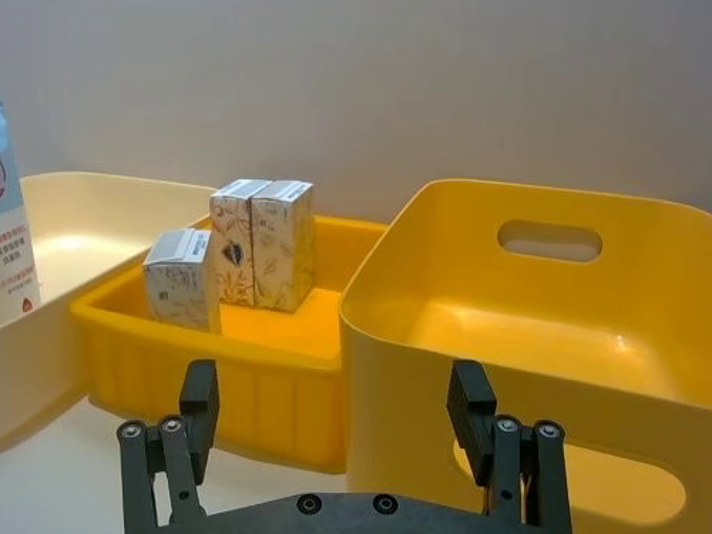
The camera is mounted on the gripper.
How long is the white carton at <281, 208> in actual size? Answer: About 10.7 cm.
